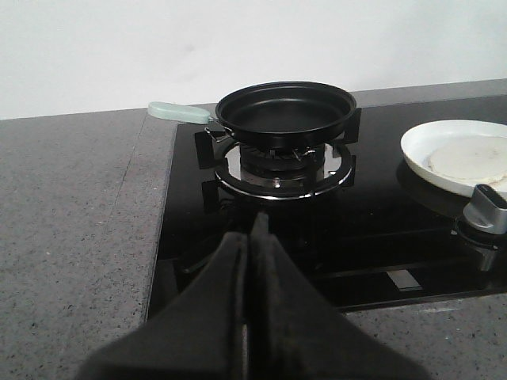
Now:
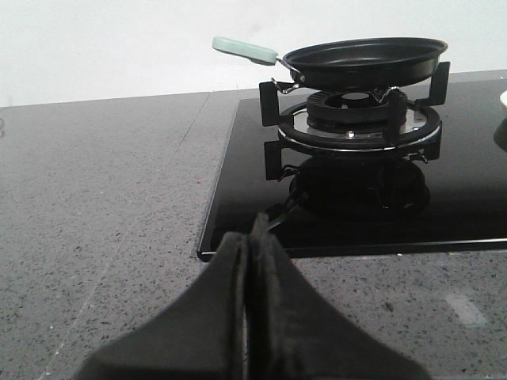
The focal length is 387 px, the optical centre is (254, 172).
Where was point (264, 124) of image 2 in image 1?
[200, 167]
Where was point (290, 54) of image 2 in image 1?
[221, 102]
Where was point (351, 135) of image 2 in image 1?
[277, 182]
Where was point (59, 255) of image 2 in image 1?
[18, 334]
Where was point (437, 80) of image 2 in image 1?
[350, 122]
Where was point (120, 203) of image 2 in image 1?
[68, 268]
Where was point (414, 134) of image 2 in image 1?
[329, 181]
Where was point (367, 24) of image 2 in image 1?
[294, 47]
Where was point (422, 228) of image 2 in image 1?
[328, 288]
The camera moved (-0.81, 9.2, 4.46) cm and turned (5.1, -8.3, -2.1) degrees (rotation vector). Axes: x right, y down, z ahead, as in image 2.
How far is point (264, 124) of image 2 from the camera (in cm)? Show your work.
In image 1: (200, 167)
Lens distortion: small
With the camera's turn undone = (200, 167) rotated by (-5.1, 8.3, 2.1) degrees = (256, 200)
Shift in y = 200 − 124 = 76 px
Pixels from centre = 200 − 172 = 28 px
Depth = (focal length × move down − pixels from centre × move ahead) / shift = (387 × 9.2 − 28 × 4.46) / 76 = (3560.4 − 124.88) / 76 = 3435.52 / 76 = 45.2 cm
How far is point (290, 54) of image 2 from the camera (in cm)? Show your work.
In image 1: (221, 102)
Lens distortion: small
With the camera's turn undone = (221, 102) rotated by (-5.1, 8.3, 2.1) degrees = (279, 137)
Shift in y = 137 − 54 = 83 px
Pixels from centre = 137 − 172 = -35 px
Depth = (focal length × move down − pixels from centre × move ahead) / shift = (387 × 9.2 − (-35) × 4.46) / 83 = (3560.4 − (-156.1)) / 83 = 3716.5 / 83 = 44.8 cm
